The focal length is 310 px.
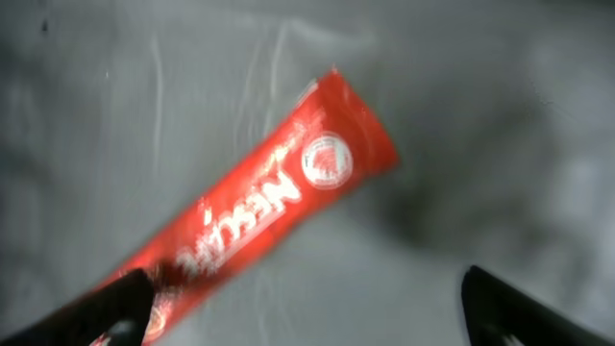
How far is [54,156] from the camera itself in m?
0.112

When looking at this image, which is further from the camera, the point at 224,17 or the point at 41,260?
the point at 41,260

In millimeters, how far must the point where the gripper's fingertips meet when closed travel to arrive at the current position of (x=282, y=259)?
21

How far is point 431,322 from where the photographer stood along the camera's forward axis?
112mm

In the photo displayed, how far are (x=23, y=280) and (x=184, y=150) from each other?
0.085 meters

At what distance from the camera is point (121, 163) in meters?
0.112

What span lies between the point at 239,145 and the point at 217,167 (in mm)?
11

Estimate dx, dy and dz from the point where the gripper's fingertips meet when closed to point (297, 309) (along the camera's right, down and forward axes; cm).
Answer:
(-0.3, 1.7, 2.2)

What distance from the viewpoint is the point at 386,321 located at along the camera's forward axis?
0.373ft

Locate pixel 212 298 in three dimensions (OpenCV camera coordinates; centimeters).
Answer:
(-3.7, 4.7, 11.8)

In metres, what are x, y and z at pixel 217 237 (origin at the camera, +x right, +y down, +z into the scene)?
(-0.030, 0.021, 0.103)

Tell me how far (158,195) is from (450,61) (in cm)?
11.0

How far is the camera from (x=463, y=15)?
9.2 centimetres

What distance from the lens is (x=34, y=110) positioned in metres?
0.108

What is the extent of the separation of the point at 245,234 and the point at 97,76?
0.074 metres

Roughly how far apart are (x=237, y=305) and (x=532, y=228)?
10.8cm

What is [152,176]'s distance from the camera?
0.368 ft

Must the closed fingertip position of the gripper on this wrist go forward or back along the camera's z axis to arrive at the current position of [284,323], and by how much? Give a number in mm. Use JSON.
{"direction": "forward", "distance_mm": 23}

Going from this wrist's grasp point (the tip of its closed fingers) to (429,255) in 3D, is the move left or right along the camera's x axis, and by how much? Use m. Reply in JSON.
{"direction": "right", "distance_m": 0.043}

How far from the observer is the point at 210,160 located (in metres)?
0.109

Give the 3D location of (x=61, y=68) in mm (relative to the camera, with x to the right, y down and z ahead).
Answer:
(-84, -36, 105)

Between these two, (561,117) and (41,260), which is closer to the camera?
(561,117)

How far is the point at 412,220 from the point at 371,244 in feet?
0.055

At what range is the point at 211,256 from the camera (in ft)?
0.341
